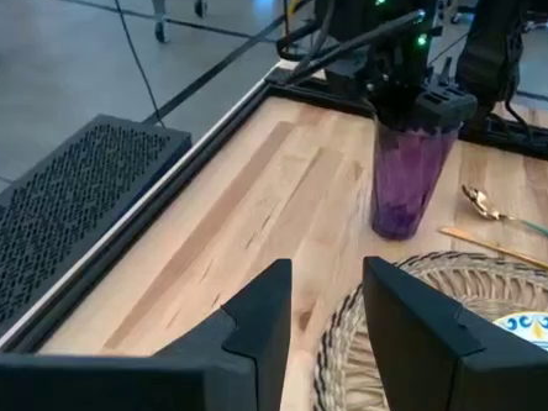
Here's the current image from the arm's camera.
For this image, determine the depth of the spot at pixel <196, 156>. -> The camera is 0.601 m from the spot at pixel <196, 156>.
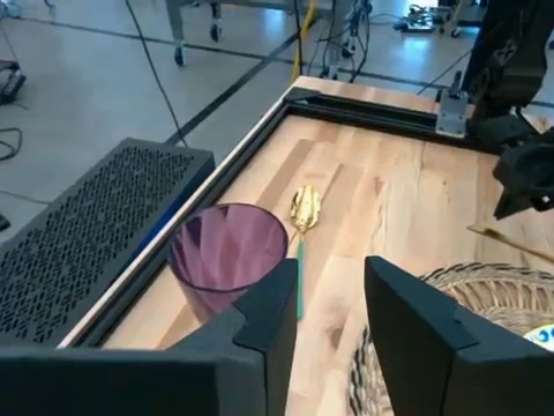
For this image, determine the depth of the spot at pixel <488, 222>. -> The camera is 0.513 m from the spot at pixel <488, 222>.
